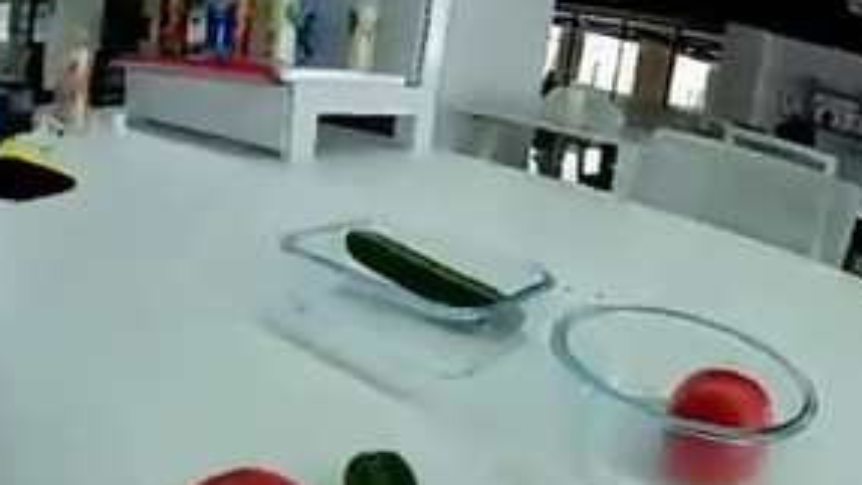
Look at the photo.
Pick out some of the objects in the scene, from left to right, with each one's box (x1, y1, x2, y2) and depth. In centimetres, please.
green cucumber: [344, 229, 503, 307], 54.0 cm
white chair: [536, 84, 627, 136], 266.3 cm
white chair: [615, 133, 862, 265], 103.2 cm

